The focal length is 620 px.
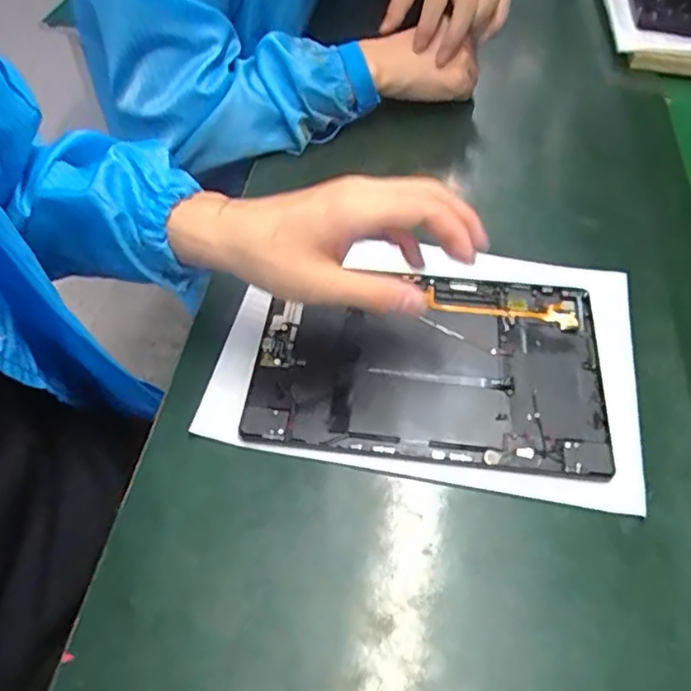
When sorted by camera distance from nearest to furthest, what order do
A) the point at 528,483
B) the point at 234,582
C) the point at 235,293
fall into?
the point at 234,582 → the point at 528,483 → the point at 235,293

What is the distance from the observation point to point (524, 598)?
1.099 feet

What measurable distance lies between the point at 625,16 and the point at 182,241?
577mm

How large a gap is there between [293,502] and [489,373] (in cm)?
15.9

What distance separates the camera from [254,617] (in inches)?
13.06

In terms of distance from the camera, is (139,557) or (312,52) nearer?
(139,557)

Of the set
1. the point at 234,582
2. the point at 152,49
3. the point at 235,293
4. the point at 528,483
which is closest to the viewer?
the point at 234,582

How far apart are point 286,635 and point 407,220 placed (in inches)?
9.18

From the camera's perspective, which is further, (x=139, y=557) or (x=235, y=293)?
(x=235, y=293)

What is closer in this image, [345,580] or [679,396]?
[345,580]

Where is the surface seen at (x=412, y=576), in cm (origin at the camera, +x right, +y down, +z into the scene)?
(3.7, 13.0, 35.0)

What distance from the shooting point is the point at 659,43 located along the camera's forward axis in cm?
65.4

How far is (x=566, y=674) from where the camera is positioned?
314 millimetres

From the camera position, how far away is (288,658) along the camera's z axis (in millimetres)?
323

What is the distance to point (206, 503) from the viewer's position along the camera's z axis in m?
0.369

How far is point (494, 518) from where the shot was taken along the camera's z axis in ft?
1.202

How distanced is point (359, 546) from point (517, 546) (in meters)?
0.089

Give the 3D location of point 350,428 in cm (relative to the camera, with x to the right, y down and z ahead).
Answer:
(0.3, 5.4, 40.3)

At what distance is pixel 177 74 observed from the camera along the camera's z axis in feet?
1.712

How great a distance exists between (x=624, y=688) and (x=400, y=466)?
161 millimetres

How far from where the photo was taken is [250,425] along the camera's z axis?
0.400m

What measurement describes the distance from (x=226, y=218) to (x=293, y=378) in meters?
0.118

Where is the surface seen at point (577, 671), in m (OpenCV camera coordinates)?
(0.117, 0.164, 0.314)
